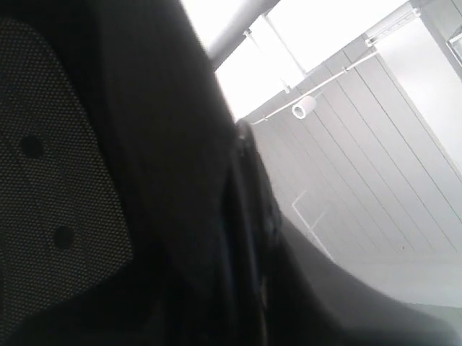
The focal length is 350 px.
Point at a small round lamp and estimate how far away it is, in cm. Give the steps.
Position in the image: (303, 108)
Endpoints: (294, 115), (314, 99)
Span in the image = √((314 - 294)² + (115 - 99)²) = 26 px
Physical span ≈ 17.4 cm
Depth = focal length · physical span / span in the image = 350 · 17.4 / 26 = 234.2 cm
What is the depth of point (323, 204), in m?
4.41
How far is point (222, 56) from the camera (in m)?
3.46
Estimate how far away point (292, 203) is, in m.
4.80
